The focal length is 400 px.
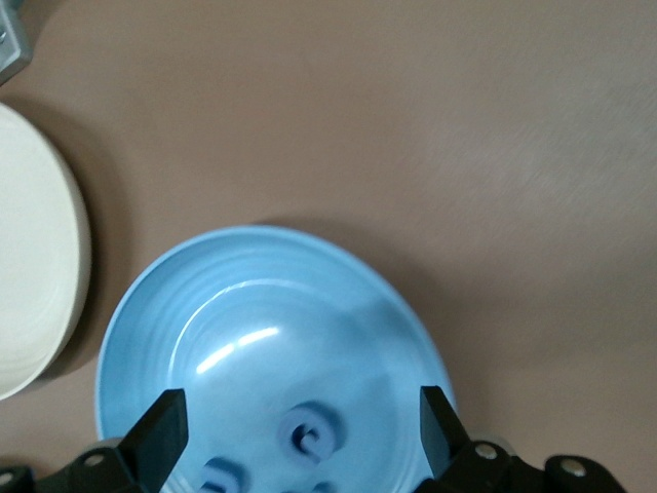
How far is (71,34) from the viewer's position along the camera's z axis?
261 mm

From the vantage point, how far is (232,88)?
22.8cm

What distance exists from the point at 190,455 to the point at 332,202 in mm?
169

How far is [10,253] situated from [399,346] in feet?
0.90

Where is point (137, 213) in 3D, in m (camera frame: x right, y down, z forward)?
(-0.122, -0.022, 0.249)

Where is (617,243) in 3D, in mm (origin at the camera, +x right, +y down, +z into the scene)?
(128, -2, 176)

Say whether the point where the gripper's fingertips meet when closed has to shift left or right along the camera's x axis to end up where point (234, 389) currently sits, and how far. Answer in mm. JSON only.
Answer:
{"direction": "left", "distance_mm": 44}

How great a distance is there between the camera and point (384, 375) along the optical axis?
19.8 cm

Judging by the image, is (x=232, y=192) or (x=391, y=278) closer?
(x=391, y=278)

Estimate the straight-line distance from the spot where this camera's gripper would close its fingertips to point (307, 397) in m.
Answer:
0.05

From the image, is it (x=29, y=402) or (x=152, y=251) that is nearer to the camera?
(x=152, y=251)

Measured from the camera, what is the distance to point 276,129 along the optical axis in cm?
22.1

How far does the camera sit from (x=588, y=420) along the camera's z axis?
181 millimetres

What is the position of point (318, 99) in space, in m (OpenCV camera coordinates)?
(-0.006, -0.081, 0.214)

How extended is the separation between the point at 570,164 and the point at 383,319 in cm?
11.2

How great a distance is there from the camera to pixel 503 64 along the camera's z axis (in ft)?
0.61

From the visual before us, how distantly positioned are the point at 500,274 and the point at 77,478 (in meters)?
0.18

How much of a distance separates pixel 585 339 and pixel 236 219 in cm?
18.7

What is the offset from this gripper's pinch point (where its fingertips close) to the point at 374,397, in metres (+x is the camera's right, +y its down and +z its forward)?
(0.033, 0.016, 0.036)

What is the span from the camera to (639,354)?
0.572 ft

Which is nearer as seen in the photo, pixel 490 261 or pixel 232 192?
pixel 490 261

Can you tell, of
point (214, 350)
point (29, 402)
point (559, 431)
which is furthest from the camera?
point (29, 402)

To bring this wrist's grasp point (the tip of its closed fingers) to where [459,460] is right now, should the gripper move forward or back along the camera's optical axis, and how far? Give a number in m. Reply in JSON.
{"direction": "back", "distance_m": 0.063}

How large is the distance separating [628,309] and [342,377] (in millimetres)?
136

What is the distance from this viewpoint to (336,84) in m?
0.21

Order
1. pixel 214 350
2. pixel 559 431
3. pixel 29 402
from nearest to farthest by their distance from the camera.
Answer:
pixel 559 431 → pixel 214 350 → pixel 29 402

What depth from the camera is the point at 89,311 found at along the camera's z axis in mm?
263
